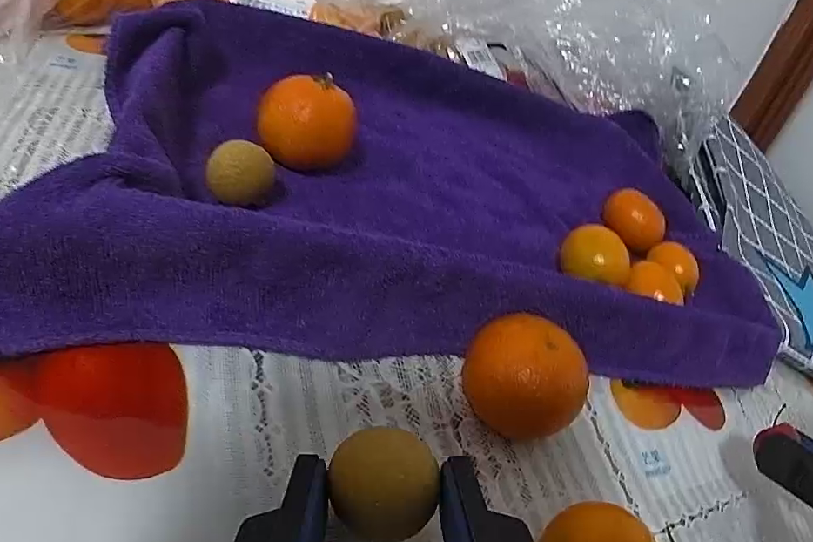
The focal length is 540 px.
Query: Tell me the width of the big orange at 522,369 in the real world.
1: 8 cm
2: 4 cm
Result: 2
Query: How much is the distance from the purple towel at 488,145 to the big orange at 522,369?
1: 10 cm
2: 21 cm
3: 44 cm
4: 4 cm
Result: 2
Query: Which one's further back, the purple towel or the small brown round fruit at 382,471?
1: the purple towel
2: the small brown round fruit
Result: 1
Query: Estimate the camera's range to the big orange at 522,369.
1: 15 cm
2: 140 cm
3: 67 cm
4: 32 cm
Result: 1
